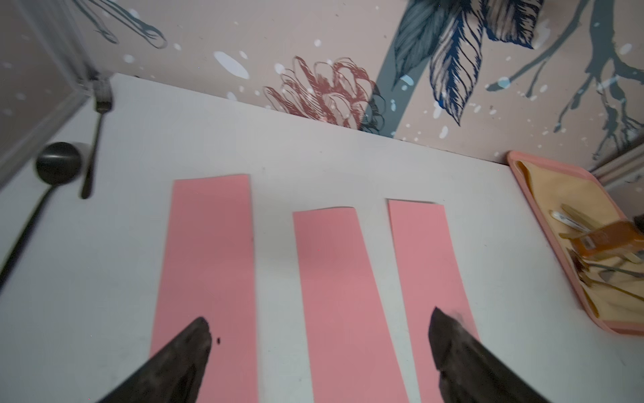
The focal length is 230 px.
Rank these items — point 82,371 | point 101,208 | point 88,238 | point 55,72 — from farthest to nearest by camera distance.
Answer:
point 55,72, point 101,208, point 88,238, point 82,371

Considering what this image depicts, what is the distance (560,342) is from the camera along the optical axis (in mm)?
339

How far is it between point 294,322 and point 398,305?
0.472 ft

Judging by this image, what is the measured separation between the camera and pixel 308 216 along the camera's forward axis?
1.158ft

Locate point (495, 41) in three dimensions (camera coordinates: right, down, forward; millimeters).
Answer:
(310, -257, 400)

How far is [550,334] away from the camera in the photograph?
13.45 inches

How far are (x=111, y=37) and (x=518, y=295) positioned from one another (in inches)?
31.49

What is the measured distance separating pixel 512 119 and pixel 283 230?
1.845ft

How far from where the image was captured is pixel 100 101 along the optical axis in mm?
371

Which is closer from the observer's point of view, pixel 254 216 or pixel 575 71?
pixel 254 216

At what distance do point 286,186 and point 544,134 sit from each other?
62.6cm

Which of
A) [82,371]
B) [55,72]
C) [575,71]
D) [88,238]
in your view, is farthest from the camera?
[575,71]

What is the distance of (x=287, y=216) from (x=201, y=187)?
0.133m

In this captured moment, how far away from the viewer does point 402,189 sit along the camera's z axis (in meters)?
0.428

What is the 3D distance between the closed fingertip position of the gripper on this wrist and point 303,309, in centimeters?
20.5

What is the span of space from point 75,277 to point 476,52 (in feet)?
2.188

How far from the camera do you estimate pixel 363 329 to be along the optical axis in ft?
0.935

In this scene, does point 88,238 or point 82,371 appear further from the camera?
point 88,238

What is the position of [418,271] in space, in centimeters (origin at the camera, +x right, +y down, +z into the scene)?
(15.0, 10.6, 34.6)

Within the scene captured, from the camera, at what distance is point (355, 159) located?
44.3 centimetres

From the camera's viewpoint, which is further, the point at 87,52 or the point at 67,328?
the point at 87,52

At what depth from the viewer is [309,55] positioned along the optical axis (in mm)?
419

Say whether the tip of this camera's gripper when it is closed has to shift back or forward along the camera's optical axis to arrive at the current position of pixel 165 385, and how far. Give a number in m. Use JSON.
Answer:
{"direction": "back", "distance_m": 0.025}

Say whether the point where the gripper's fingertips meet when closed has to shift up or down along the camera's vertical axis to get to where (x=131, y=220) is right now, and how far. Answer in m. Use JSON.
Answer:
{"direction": "up", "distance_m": 0.022}

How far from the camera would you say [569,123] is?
51.8 cm

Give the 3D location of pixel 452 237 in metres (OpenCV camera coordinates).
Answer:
(0.232, 0.067, 0.396)

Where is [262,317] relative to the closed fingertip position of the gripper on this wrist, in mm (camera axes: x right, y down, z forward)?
(-69, 83, 172)
